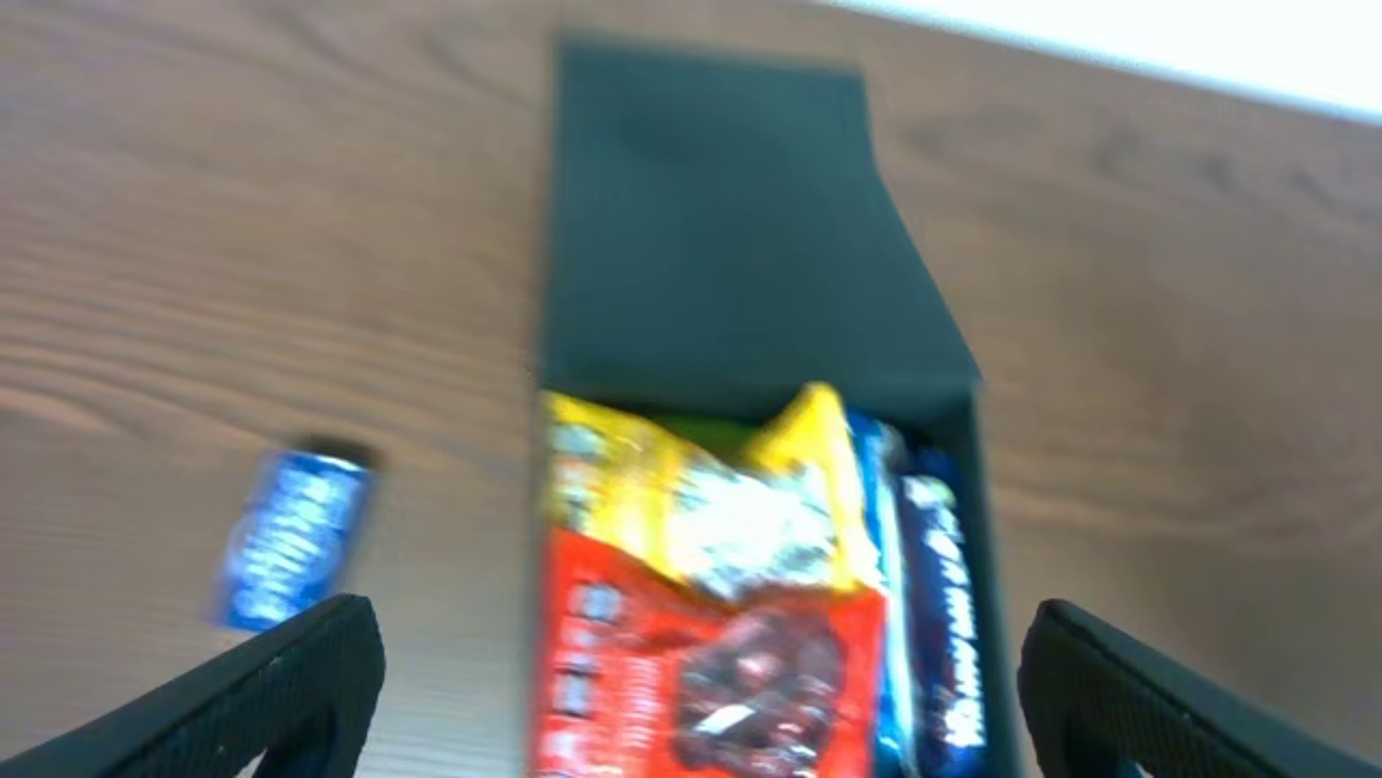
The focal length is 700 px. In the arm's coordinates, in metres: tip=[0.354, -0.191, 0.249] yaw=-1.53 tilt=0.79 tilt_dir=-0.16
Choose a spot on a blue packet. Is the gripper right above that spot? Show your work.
Blue packet: pixel (305, 508)
Going straight down, the gripper lands at: (592, 623)
Error right in the image: about -0.124 m
Error up in the image: about 0.046 m
Image right, in the arm's axes = (cos(yaw), sin(yaw)) = (cos(-1.53), sin(-1.53)) = (0.041, -0.999)
Image up, in the arm's axes = (-sin(yaw), cos(yaw)) = (0.999, 0.041)
Move = error right * image right + error up * image up = -0.124 * (0.041, -0.999) + 0.046 * (0.999, 0.041) = (0.041, 0.126) m
Goal = tip + move = (0.354, -0.191) + (0.041, 0.126) = (0.395, -0.065) m
Length of the move = sqrt(0.041^2 + 0.126^2) = 0.133 m
Lined up (within 0.02 m)? 0.133 >= 0.02, so no
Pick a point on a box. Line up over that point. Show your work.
Box: pixel (741, 288)
Going straight down, the gripper lands at: (592, 623)
Error right in the image: about 0.063 m
Error up in the image: about 0.155 m
Image right, in the arm's axes = (cos(yaw), sin(yaw)) = (cos(-1.53), sin(-1.53)) = (0.041, -0.999)
Image up, in the arm's axes = (-sin(yaw), cos(yaw)) = (0.999, 0.041)
Move = error right * image right + error up * image up = 0.063 * (0.041, -0.999) + 0.155 * (0.999, 0.041) = (0.157, -0.057) m
Goal = tip + move = (0.354, -0.191) + (0.157, -0.057) = (0.511, -0.248) m
Length of the move = sqrt(0.157^2 + (-0.057)^2) = 0.167 m
Lined up already (within 0.02 m)? 0.167 >= 0.02, so no
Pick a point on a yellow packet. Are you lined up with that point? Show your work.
Yellow packet: pixel (741, 530)
Going straight down, the gripper lands at: (592, 623)
Error right in the image: about 0.063 m
Error up in the image: about 0.039 m
Image right, in the arm's axes = (cos(yaw), sin(yaw)) = (cos(-1.53), sin(-1.53)) = (0.041, -0.999)
Image up, in the arm's axes = (-sin(yaw), cos(yaw)) = (0.999, 0.041)
Move = error right * image right + error up * image up = 0.063 * (0.041, -0.999) + 0.039 * (0.999, 0.041) = (0.042, -0.061) m
Goal = tip + move = (0.354, -0.191) + (0.042, -0.061) = (0.396, -0.252) m
Length of the move = sqrt(0.042^2 + (-0.061)^2) = 0.074 m
Lined up (within 0.02 m)? 0.074 >= 0.02, so no
